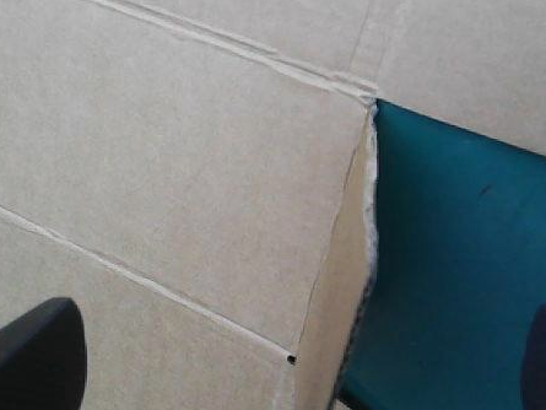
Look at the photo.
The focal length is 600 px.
direct distance point column 356, row 11–the board at column 152, row 103 - 82 millimeters
distance from camera to the board at column 152, row 103 - 217 millimeters
depth reading for point column 524, row 193 - 167 millimeters
point column 220, row 302 vs point column 485, row 215 farther - Point column 220, row 302
lens-to-point column 42, row 11 distance - 227 millimeters
distance between point column 485, row 215 and point column 42, row 11 - 173 millimeters
